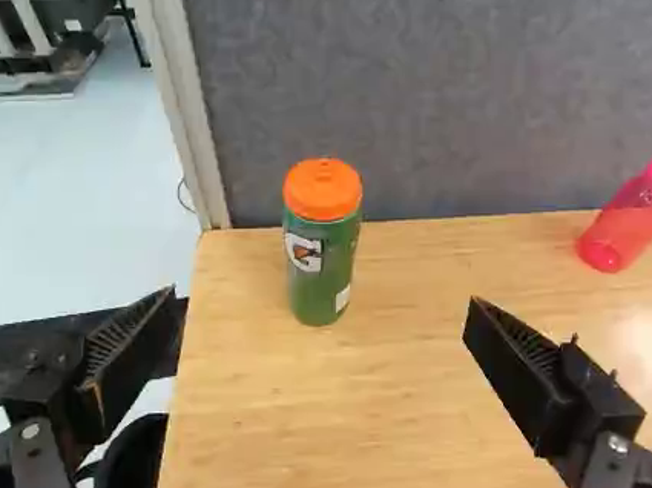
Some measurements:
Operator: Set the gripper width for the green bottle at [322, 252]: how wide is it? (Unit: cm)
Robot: 6.8 cm
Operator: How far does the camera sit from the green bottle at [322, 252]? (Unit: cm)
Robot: 33.2 cm
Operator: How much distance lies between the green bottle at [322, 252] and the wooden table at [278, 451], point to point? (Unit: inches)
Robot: 7.7 in
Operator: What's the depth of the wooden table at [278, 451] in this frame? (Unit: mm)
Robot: 348 mm
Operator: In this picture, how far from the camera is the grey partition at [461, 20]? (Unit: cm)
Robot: 38.6 cm
